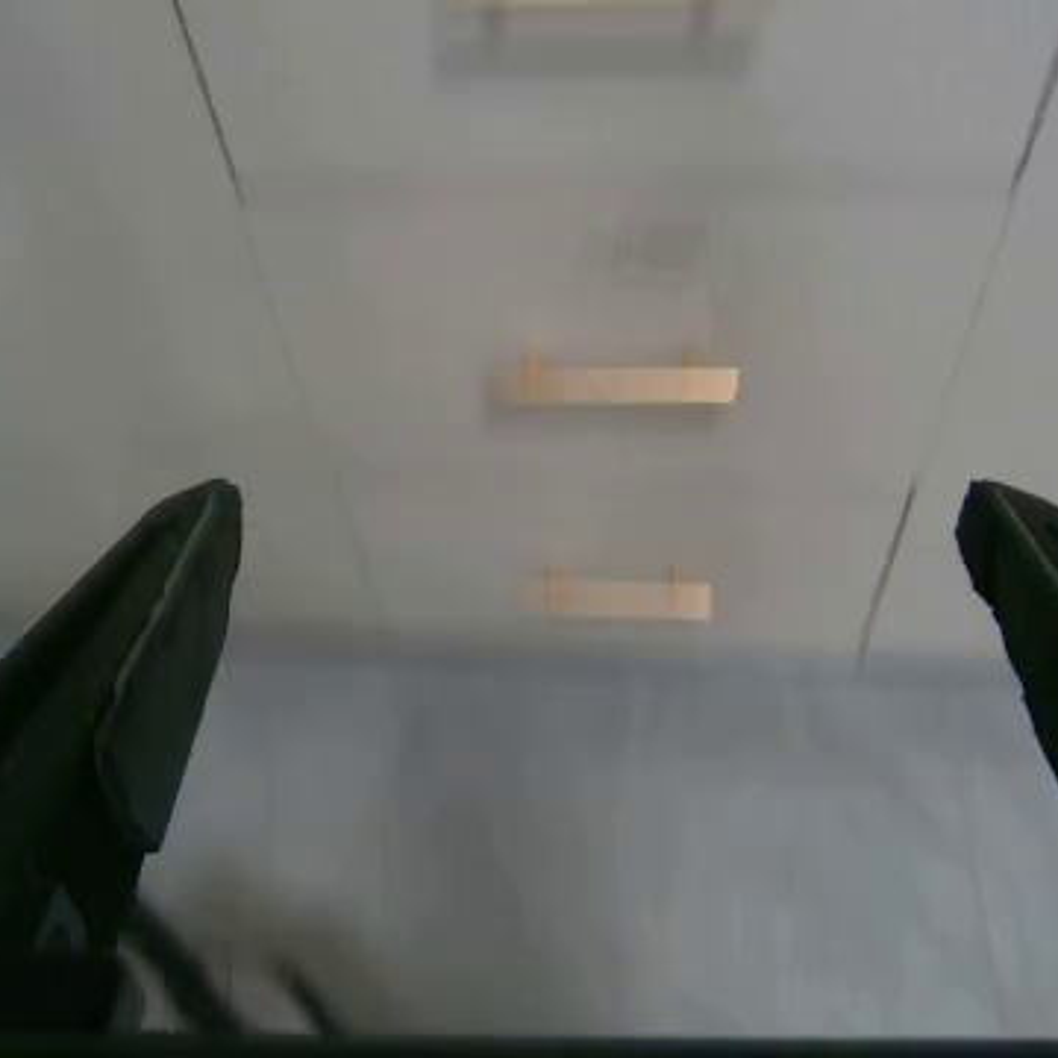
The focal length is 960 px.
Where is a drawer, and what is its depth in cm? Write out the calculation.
Pixel: (380, 86)
Edges: (216, 95), (1035, 95)
Size in pixels = 1035 − 216 = 819 px
True size ≈ 39.0 cm
Distance from the camera = focal length × true size / size in pixels = 960 × 39.0 / 819 = 45.7 cm
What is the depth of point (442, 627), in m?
0.867
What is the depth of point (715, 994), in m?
0.732
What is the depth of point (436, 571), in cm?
79.6
